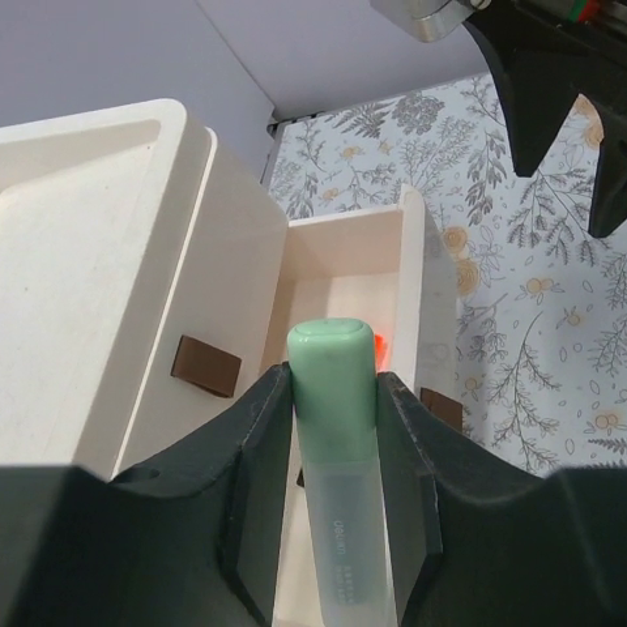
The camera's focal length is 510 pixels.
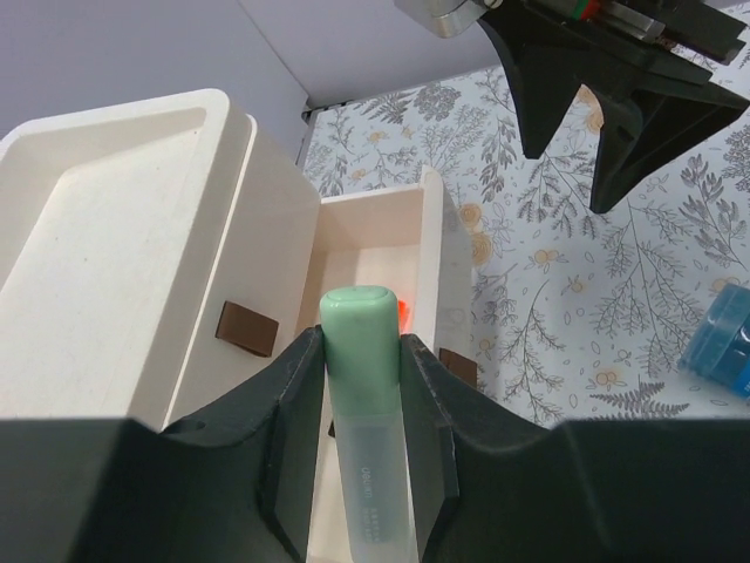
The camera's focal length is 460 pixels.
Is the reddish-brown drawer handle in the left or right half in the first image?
Left

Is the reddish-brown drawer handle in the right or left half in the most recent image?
Left

